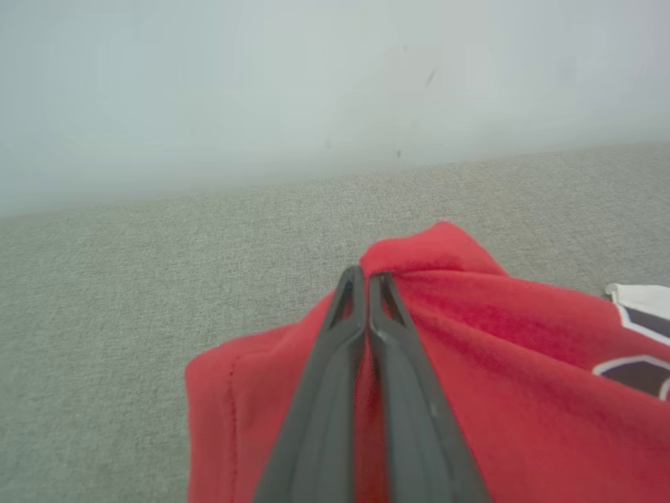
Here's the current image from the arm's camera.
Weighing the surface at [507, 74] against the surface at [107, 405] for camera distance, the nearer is the surface at [107, 405].
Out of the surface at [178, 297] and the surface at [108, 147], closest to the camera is the surface at [178, 297].
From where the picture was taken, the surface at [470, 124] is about 418 millimeters away.
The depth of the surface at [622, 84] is 405 millimeters.
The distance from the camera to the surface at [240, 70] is 339 millimeters.
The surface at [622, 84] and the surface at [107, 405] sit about 599 millimeters from each other.
